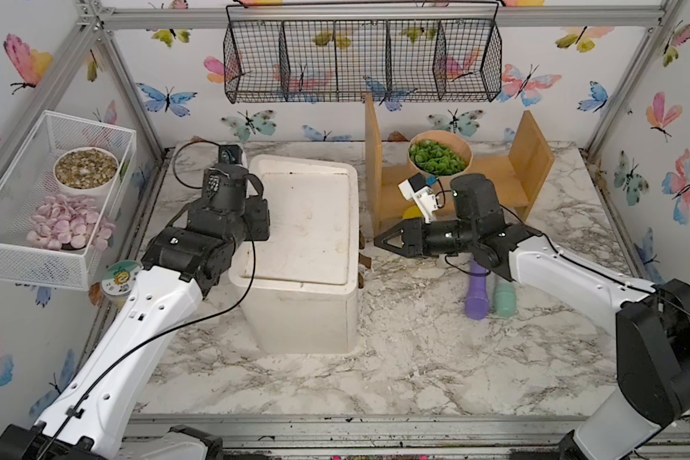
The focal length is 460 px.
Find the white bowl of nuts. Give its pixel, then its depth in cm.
(82, 170), 73.6 cm
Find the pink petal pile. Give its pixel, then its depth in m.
(59, 220), 0.636 m
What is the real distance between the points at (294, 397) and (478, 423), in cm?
33.7
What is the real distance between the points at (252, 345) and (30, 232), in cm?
42.5
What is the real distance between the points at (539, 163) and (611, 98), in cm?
35.4
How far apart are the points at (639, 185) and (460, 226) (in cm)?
60.7
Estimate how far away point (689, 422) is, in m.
0.82
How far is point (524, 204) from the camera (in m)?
1.04
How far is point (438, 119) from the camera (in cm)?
123.1
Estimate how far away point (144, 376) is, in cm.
45.2
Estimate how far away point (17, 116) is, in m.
0.74
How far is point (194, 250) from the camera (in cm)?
51.8
